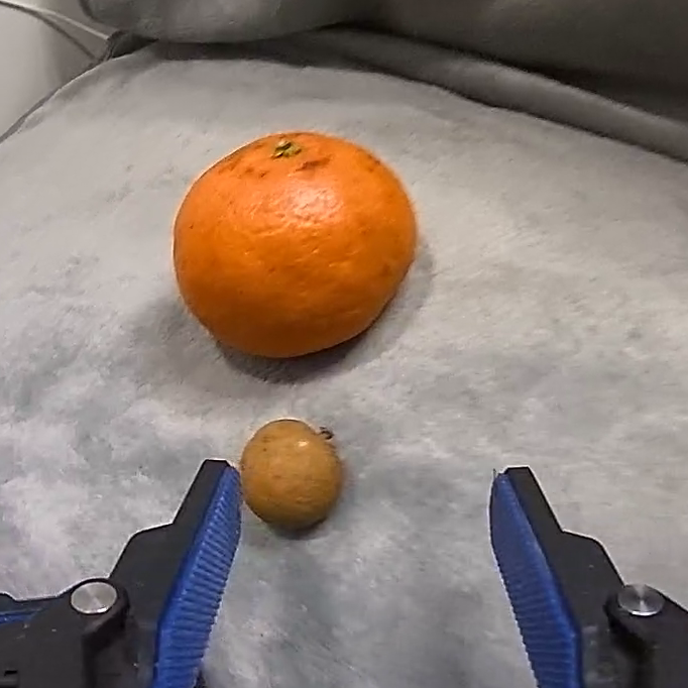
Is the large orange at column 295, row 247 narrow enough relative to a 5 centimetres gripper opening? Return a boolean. false
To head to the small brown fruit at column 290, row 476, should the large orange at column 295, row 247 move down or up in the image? down
